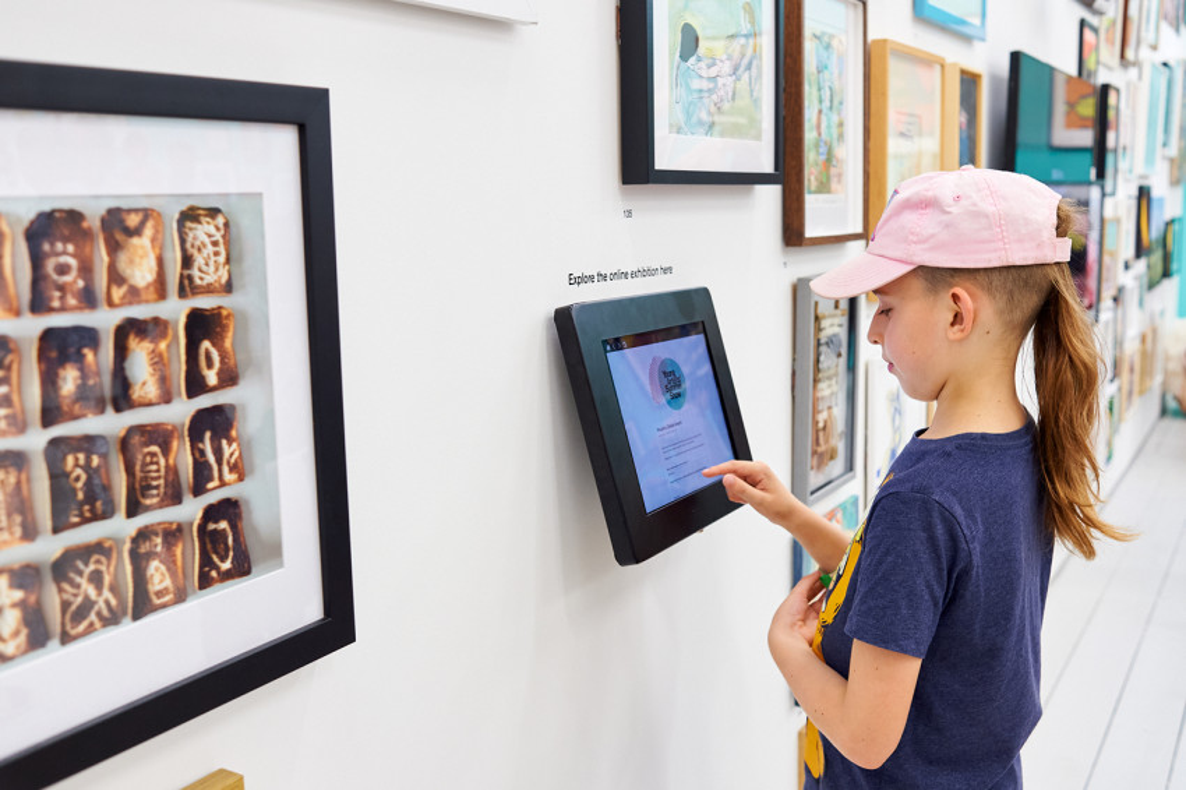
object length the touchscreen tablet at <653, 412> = 27 cm
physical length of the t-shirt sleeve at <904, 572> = 15 cm
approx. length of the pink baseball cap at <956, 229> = 25 cm
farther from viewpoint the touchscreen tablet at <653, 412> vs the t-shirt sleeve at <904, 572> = the touchscreen tablet
